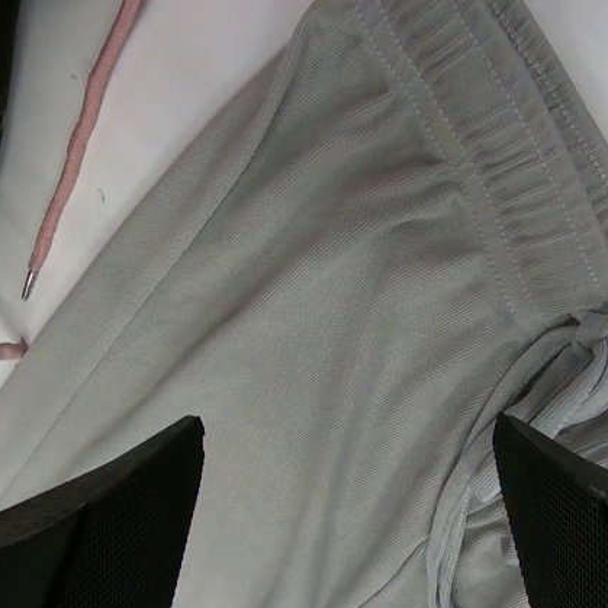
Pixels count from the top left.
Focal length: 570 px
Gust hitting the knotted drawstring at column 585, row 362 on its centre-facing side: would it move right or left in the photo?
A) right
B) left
A) right

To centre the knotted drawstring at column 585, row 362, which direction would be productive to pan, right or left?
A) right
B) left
A) right

